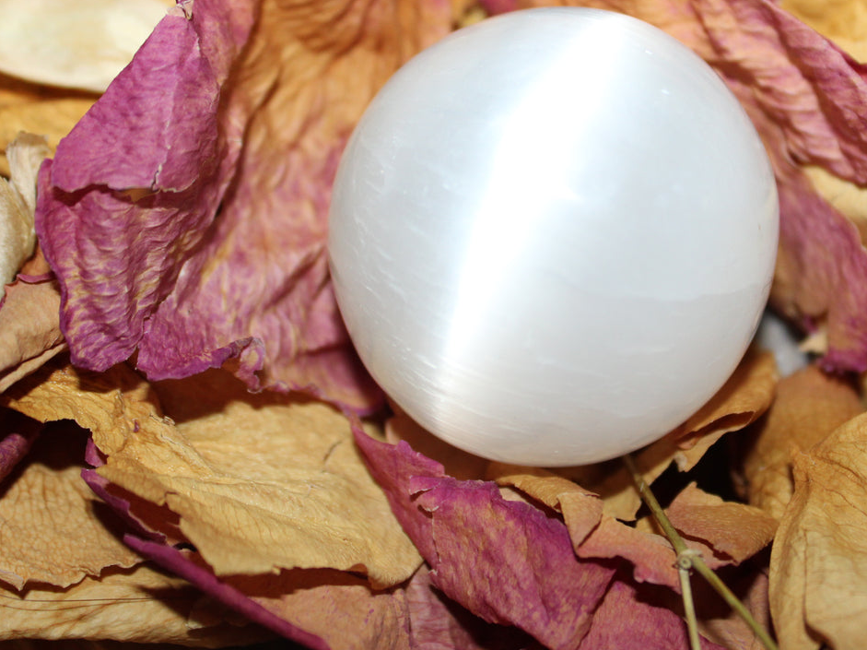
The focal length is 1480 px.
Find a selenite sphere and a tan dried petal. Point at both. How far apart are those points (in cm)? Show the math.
Selenite sphere: at (554, 236), depth ≈ 11.9 cm
Tan dried petal: at (240, 470), depth ≈ 13.7 cm
Offset in the image plane ≈ 3.6 cm
Depth offset = 13.7 - 11.9 = 1.8 cm
Total distance = √(offset in the image plane² + depth offset²) = √(3.6² + 1.8²) = 4.0 cm
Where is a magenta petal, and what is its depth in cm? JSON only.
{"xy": [151, 157], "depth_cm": 12.3}
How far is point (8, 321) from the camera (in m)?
0.13
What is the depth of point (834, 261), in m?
0.15
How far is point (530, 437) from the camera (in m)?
0.13
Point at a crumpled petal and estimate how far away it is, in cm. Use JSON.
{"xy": [237, 153], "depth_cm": 14.0}
